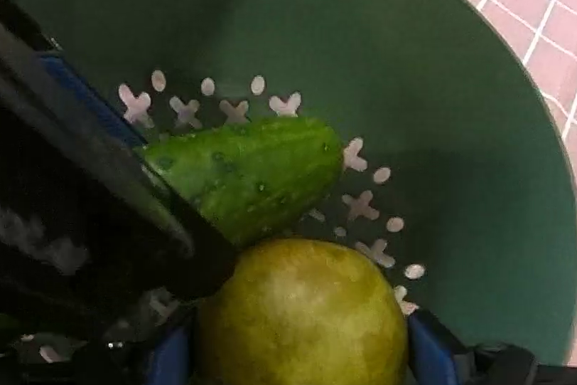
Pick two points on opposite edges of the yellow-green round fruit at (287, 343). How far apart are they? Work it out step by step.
Real size ≈ 4.8 cm
Opposite edges: (195, 343), (406, 343)
Apparent size = 406 - 195 = 211 px
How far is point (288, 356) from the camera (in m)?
0.108
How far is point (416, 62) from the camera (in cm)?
18.1
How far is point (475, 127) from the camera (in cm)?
16.9
